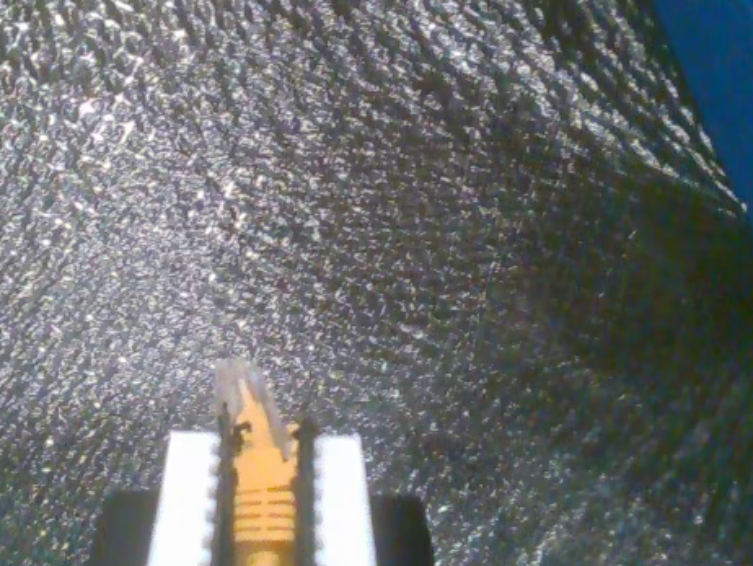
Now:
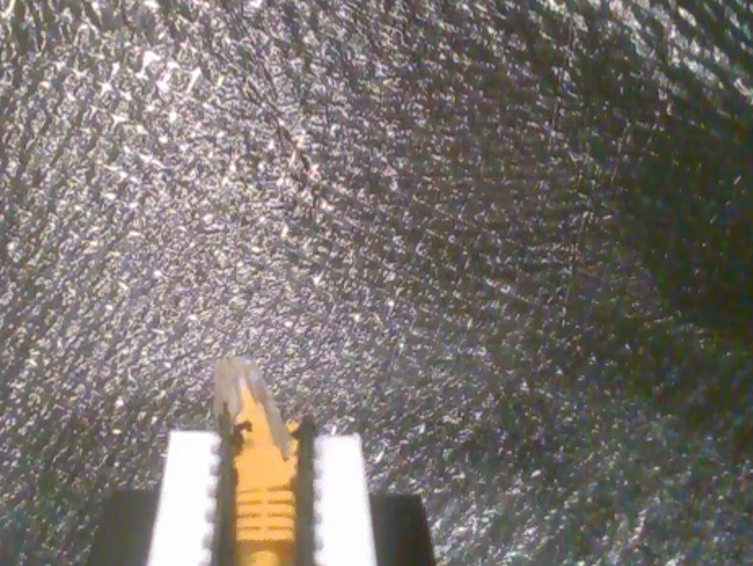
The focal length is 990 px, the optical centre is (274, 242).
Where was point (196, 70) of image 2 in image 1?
[130, 123]
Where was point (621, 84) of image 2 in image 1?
[527, 143]
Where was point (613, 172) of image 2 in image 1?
[519, 225]
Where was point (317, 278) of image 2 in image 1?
[241, 322]
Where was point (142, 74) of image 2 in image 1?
[78, 125]
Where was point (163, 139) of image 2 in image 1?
[97, 188]
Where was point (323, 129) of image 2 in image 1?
[250, 181]
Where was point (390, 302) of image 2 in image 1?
[310, 346]
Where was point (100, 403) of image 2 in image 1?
[30, 442]
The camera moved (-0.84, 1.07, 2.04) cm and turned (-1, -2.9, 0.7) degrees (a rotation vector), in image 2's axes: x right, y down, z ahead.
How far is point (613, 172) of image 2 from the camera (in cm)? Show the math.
Same point in image 1: (519, 225)
Lens distortion: small
With the camera's turn undone = (519, 225) rotated by (1, 2.9, -0.7) degrees = (573, 204)
Parallax in x = 573 - 613 = -40 px
Pixels from centre = 573 - 274 = 299 px
Depth = (focal length × move right - pixels from centre × move ahead) / parallax = (990 × (-0.84) - 299 × 2.04) / (-40) = (-831.6 - 609.96) / (-40) = -1441.56 / (-40) = 36.0 cm
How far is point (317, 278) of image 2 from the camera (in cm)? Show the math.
Same point in image 1: (241, 322)
Lens distortion: small
With the camera's turn undone = (241, 322) rotated by (1, 2.9, -0.7) degrees = (292, 305)
Parallax in y = 305 - 278 = 27 px
Pixels from centre = 305 - 242 = 63 px
Depth = (focal length × move down - pixels from centre × move ahead) / parallax = (990 × 1.07 - 63 × 2.04) / 27 = (1059.3 - 128.52) / 27 = 930.78 / 27 = 34.5 cm
